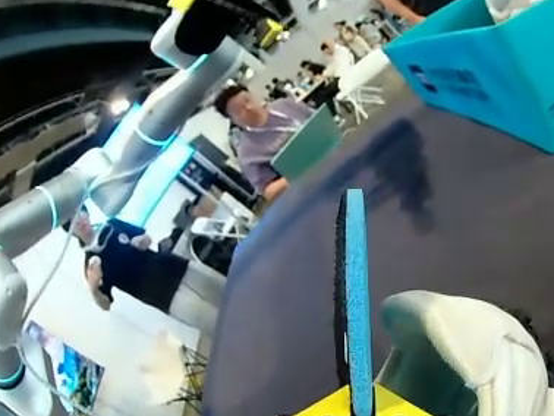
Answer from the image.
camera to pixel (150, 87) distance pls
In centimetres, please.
Approximately 633.3 centimetres
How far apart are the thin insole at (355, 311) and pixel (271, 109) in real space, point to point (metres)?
Approximately 1.815 metres
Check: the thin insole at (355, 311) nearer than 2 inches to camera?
No
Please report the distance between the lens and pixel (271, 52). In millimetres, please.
Approximately 6110 millimetres
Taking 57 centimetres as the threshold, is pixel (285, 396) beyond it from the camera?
No
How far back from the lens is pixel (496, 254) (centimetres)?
Approximately 19.7 centimetres
